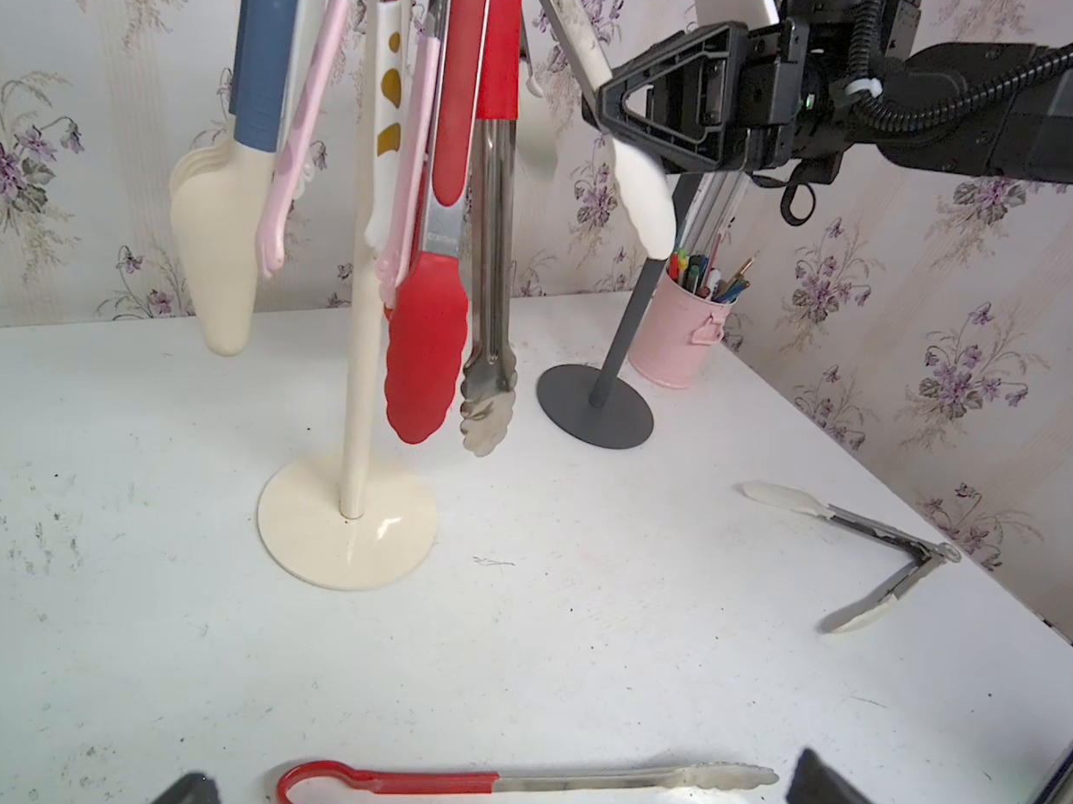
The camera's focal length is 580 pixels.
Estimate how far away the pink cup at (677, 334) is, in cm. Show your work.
Actual size: about 11.0 cm
Edge pixels: (654, 383), (696, 297)
Size in pixels = sqrt((696 - 654)^2 + (383 - 297)^2) = 96 px
Depth = focal length * actual size / size in pixels = 580 * 11.0 / 96 = 66.5 cm
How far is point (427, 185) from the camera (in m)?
0.230
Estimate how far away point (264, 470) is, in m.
0.476
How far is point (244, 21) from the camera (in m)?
0.235
